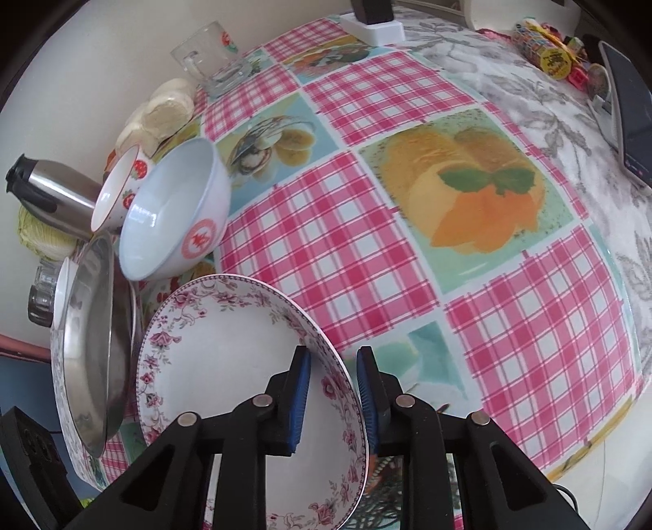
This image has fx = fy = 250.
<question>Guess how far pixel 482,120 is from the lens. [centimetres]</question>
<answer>The camera is 13.3 cm from pixel 482,120.</answer>
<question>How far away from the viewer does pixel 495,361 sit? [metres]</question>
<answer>Maybe 0.105 m.</answer>
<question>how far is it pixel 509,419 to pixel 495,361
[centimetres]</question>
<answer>That's roughly 3.5 cm.</answer>
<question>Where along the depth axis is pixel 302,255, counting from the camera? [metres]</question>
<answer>Somewhere near 0.153 m.</answer>
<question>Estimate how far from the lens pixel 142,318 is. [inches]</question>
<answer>That's 7.7 in.</answer>
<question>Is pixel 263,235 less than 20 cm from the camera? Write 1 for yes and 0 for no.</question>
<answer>1</answer>
